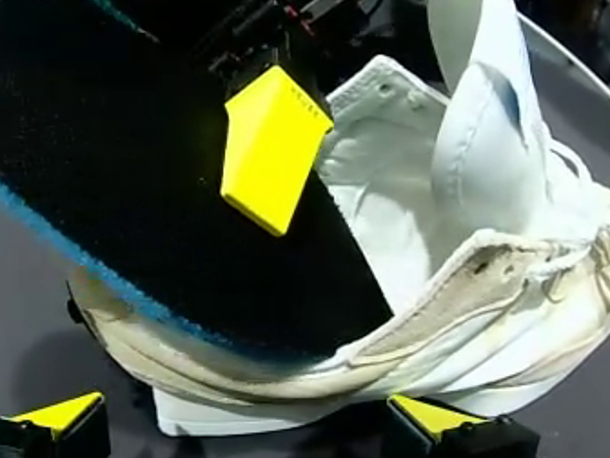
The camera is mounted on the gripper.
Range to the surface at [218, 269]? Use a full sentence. Seen from the camera, the surface at [218, 269] lies at a depth of 7.8 centimeters.
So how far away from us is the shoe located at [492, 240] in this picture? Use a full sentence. Judging by eye, the shoe located at [492, 240] is 9.3 centimeters from the camera.
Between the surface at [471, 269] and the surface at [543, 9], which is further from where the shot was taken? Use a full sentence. Looking at the surface at [543, 9] and the surface at [471, 269], the one further back is the surface at [543, 9].
